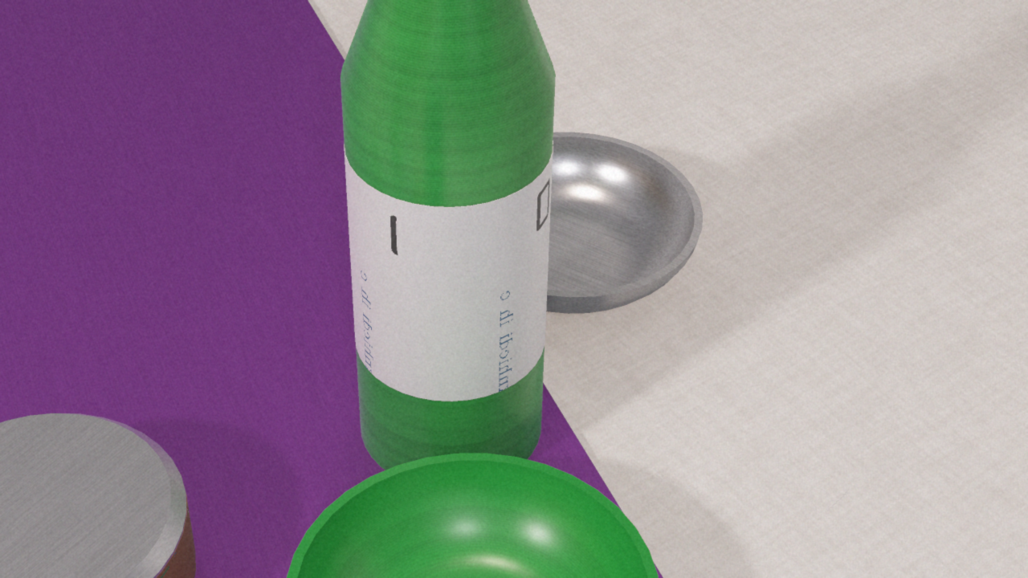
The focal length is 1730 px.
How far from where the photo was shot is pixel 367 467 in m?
0.557

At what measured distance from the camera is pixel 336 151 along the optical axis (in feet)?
2.245

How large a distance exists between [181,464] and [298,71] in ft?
0.740

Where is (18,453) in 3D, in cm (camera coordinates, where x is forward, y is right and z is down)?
(51.1, -14.7, 4.9)

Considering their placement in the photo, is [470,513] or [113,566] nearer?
[113,566]

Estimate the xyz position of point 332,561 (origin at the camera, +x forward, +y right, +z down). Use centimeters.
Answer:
(50.4, -5.3, 8.0)

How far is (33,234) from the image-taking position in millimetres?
642

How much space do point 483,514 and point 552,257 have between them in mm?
136

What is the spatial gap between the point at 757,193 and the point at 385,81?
0.824ft

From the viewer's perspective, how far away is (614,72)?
0.735 metres

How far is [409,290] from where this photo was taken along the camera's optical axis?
0.497 metres

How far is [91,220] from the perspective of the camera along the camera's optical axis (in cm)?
64.9

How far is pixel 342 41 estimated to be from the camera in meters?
0.749

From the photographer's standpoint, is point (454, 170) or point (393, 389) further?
point (393, 389)

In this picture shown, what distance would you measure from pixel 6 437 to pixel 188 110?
22.2 centimetres

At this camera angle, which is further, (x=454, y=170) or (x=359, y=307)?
(x=359, y=307)

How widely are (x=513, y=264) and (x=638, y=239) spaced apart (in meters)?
0.150

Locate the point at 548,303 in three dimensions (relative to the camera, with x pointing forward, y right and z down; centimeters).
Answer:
(58.8, 1.2, 0.5)

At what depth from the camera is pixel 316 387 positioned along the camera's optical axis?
0.584 m

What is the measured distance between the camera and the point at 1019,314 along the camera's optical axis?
623mm

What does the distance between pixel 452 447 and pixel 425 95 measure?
13.0cm
